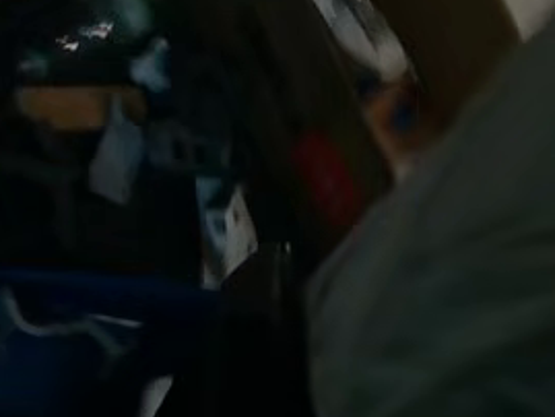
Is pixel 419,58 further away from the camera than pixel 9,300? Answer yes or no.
Yes

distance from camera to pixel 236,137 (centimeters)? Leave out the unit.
90.7

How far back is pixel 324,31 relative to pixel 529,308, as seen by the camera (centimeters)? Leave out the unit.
72.9

